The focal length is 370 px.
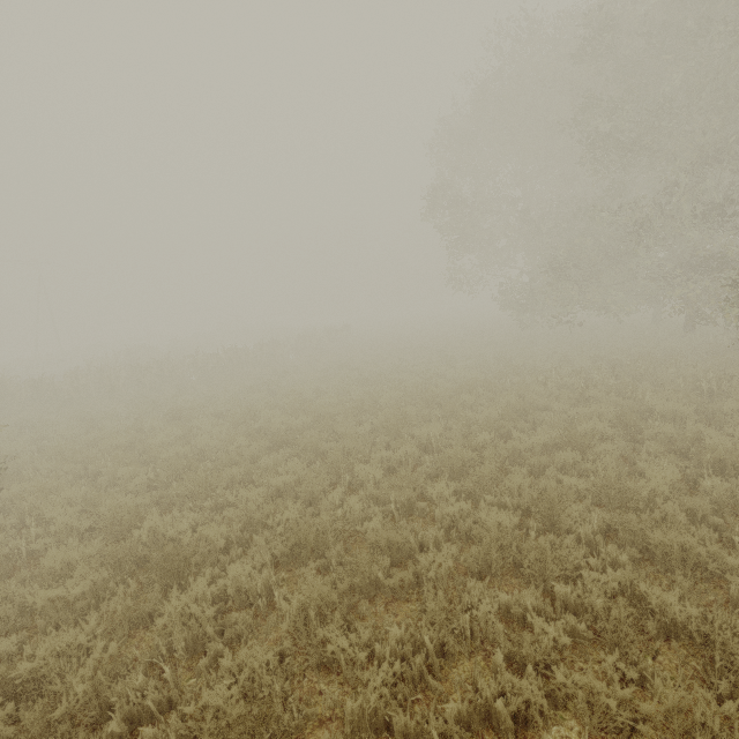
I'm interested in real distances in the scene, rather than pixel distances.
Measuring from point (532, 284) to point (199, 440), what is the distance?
77.7 ft

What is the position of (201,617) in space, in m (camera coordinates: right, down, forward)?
(-1.97, 2.91, 4.34)

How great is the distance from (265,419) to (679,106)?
54.3 ft

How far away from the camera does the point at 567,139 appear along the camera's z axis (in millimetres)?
20812

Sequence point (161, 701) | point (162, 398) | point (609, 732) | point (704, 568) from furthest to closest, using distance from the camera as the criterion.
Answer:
point (162, 398)
point (704, 568)
point (161, 701)
point (609, 732)

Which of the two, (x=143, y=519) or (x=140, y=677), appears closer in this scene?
(x=140, y=677)

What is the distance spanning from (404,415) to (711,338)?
1501 centimetres

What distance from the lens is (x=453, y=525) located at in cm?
573

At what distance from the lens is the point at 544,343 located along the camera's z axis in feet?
67.8

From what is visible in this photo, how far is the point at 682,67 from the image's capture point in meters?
12.1

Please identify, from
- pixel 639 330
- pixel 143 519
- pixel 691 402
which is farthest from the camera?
pixel 639 330

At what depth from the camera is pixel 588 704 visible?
2.96 m

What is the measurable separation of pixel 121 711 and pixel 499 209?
88.4 feet

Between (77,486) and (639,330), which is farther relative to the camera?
(639,330)

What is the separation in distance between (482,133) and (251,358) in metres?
21.0

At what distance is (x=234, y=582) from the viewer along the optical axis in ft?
15.2

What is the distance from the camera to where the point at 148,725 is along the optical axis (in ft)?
11.2

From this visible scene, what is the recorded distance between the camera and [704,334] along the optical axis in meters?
17.2

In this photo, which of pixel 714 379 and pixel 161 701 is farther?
pixel 714 379

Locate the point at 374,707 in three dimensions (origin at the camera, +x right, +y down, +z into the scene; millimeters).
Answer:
(43, 2817, 3082)

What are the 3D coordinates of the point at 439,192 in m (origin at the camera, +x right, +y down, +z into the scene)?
(4.21, -10.69, 22.28)

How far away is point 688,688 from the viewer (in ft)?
10.6
